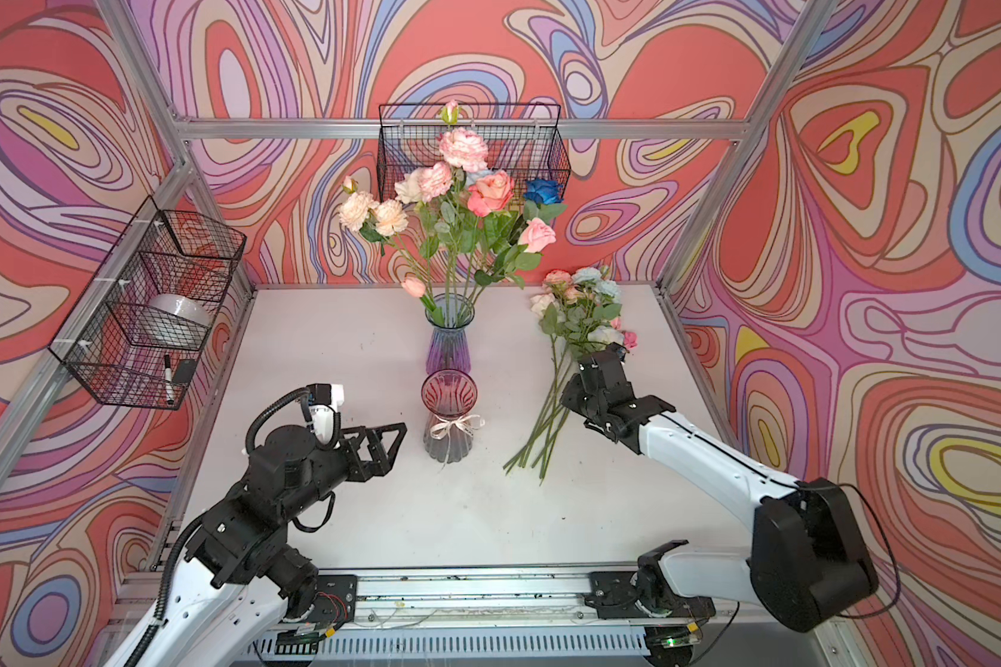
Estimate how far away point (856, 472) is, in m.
0.703
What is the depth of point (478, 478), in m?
0.888
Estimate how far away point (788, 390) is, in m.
0.841
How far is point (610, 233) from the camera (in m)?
1.174
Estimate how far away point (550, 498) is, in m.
0.902
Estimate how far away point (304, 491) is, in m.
0.553
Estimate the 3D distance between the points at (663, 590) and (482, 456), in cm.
38.0
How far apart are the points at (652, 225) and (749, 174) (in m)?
0.239
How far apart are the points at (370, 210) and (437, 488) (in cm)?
54.8
